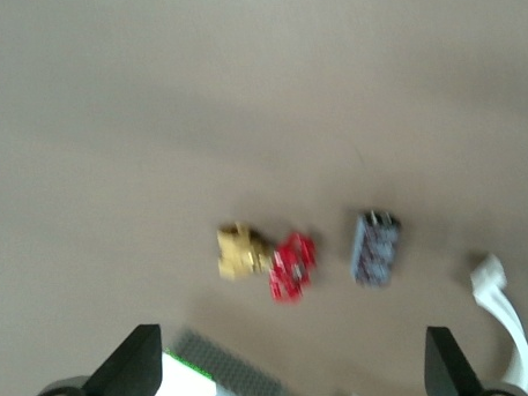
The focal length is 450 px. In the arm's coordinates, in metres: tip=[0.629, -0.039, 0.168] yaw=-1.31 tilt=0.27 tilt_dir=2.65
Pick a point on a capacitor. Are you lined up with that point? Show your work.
Capacitor: at (378, 228)
Spot straight below the gripper: (351, 200)
Error right in the picture ≈ 0.022 m
Error up in the picture ≈ -0.011 m
Picture right, in the arm's axes = (cos(yaw), sin(yaw)) = (cos(-1.31), sin(-1.31)) = (0.258, -0.966)
Picture up, in the arm's axes = (-sin(yaw), cos(yaw)) = (0.966, 0.258)
Move = error right × picture right + error up × picture up = 0.022 × (0.258, -0.966) + (-0.011) × (0.966, 0.258) = (-0.005, -0.024) m
Goal = tip + move = (0.629, -0.039) + (-0.005, -0.024) = (0.624, -0.063) m
Distance to move = √((-0.005)² + (-0.024)²) = 0.025 m
Lined up (within 0.02 m)? 0.025 ≥ 0.02, so no
